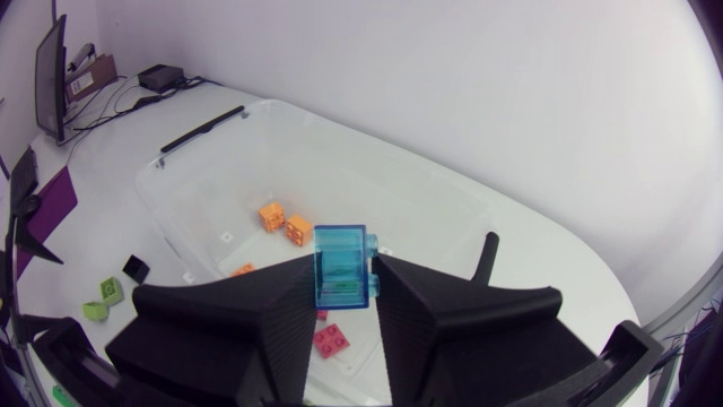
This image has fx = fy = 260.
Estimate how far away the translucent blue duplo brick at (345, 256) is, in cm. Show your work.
Real span ≈ 3.3 cm
Opposite edges: (344, 225), (347, 309)
Span in the image = √((347 - 344)² + (309 - 225)²) = 84 px
Distance from the camera = focal length × real span / span in the image = 260 × 3.3 / 84 = 10.2 cm
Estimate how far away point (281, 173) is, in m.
0.324
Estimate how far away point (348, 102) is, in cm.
56.7
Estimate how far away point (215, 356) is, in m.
0.033
